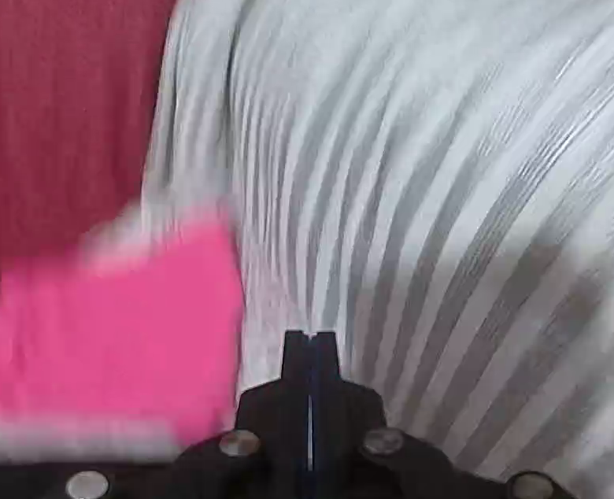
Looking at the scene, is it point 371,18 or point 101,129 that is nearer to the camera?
point 371,18

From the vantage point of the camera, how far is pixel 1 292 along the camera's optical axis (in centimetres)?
49.7

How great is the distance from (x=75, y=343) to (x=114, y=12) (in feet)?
1.07

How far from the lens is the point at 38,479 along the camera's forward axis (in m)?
0.32

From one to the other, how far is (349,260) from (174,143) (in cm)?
26.9

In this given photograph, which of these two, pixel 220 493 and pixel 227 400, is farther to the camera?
pixel 227 400

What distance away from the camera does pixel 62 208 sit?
0.47 metres

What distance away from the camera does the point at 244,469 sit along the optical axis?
7.6 cm

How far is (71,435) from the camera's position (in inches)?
13.91

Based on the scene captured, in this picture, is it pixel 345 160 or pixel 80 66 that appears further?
pixel 80 66

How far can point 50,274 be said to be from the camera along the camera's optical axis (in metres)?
0.49

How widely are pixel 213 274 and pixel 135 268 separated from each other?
0.11 meters

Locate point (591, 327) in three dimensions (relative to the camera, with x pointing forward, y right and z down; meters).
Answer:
(0.118, 0.080, 0.023)

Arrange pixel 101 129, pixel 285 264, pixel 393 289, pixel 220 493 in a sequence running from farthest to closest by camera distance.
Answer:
1. pixel 101 129
2. pixel 285 264
3. pixel 393 289
4. pixel 220 493

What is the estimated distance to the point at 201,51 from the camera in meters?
0.38

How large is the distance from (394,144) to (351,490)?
0.15 m

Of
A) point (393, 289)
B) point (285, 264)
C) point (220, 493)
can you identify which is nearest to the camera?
point (220, 493)

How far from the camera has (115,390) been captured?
0.37m

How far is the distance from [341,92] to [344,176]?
0.140ft

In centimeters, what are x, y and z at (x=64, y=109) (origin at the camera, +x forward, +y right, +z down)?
(42.2, -24.2, -13.8)

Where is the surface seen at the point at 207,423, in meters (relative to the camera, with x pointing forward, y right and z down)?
(0.314, -0.069, 0.121)

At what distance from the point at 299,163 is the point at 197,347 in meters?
0.19

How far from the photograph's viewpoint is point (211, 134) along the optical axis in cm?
38.6
